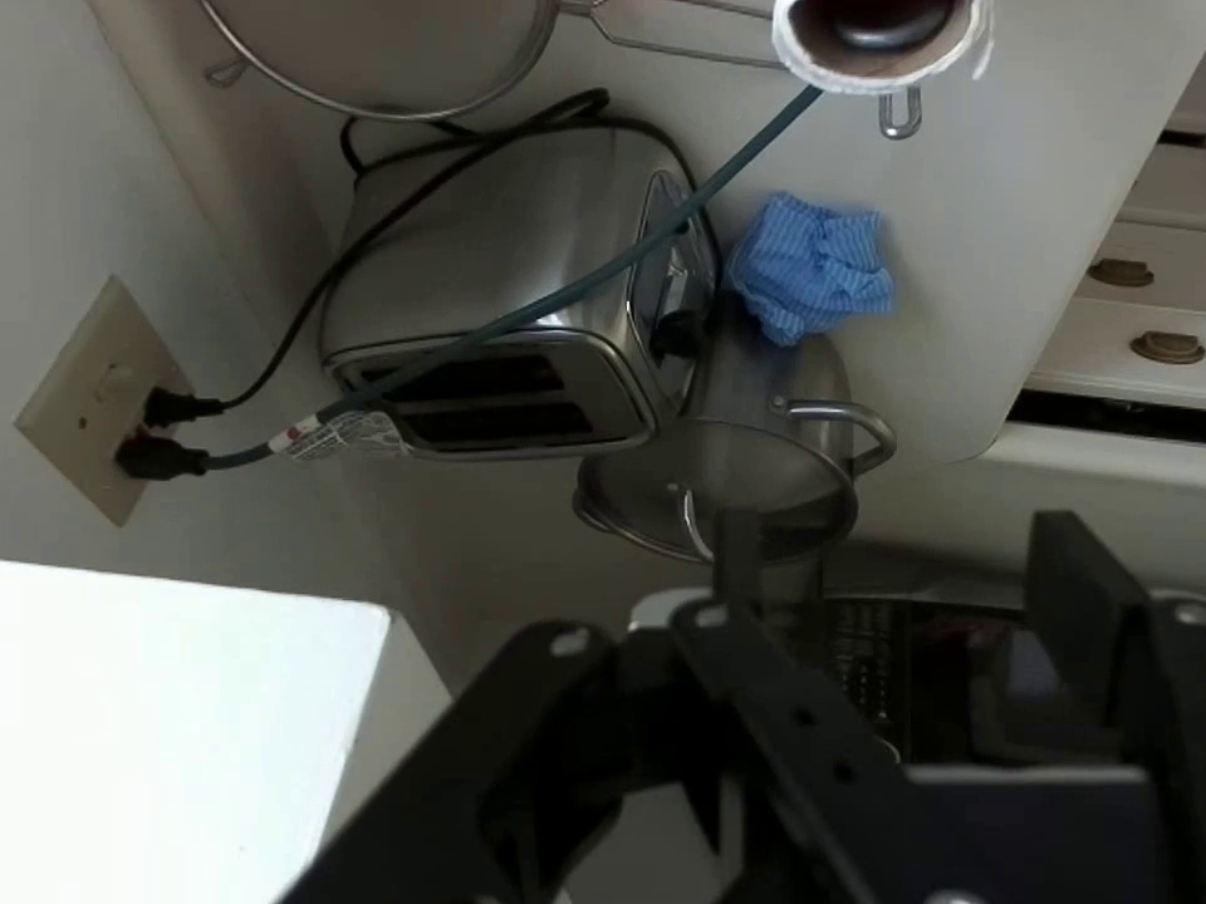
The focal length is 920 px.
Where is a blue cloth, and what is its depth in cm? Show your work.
Location: (808, 274)
Edges: (729, 287), (875, 237)
Size in the image = sqrt((875 - 729)^2 + (287 - 237)^2) = 154 px
True size ≈ 11.2 cm
Distance from the camera = focal length * true size / size in the image = 920 * 11.2 / 154 = 66.9 cm
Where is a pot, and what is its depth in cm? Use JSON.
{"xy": [753, 453], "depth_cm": 70.3}
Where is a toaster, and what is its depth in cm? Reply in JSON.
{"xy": [568, 387], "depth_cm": 58.6}
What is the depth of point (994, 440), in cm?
89.2
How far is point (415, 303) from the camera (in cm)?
56.4
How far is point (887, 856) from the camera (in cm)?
7.4
